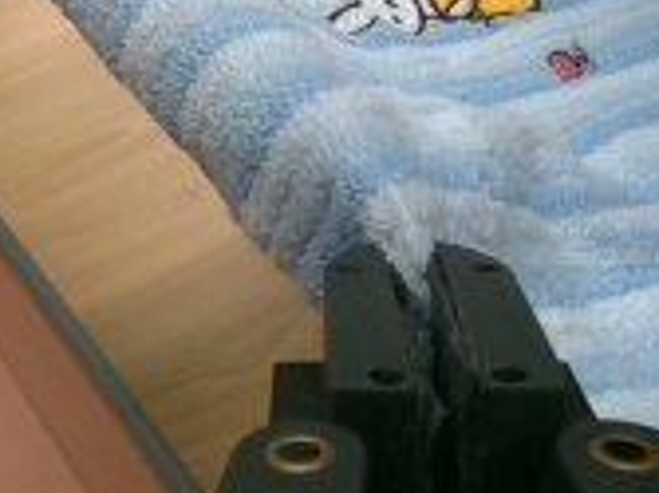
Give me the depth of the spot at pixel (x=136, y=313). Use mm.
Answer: 333 mm.
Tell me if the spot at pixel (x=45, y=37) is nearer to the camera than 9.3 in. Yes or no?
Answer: No.
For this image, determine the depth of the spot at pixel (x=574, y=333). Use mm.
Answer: 150 mm.
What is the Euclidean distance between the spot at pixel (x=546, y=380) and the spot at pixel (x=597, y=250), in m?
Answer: 0.090 m.
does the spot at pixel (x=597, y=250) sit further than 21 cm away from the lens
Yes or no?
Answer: No.
